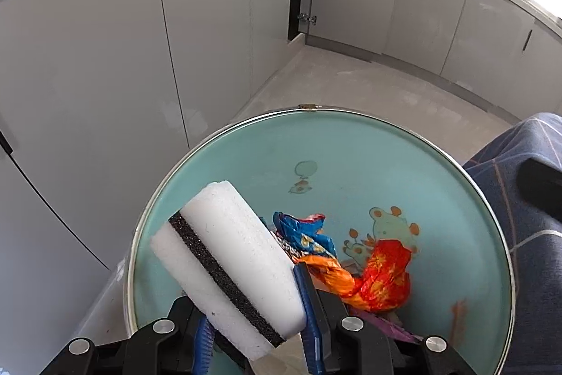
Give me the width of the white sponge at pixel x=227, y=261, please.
1.3 inches
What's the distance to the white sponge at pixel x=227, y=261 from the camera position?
3.4 inches
